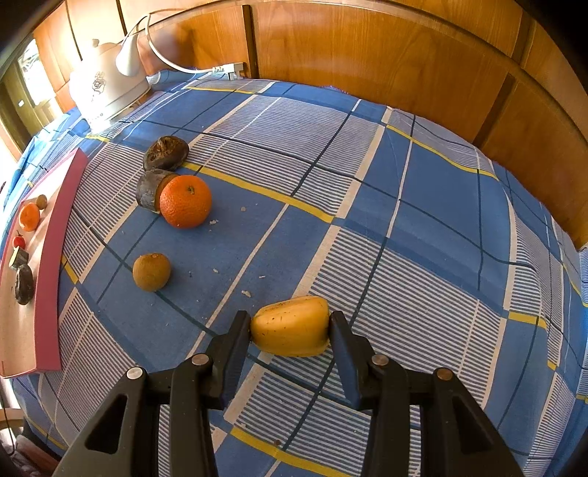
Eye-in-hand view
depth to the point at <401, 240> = 15.2cm
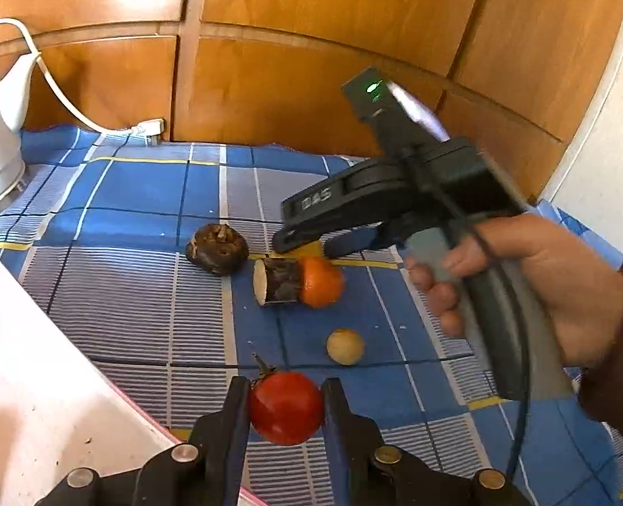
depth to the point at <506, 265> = 15.0cm
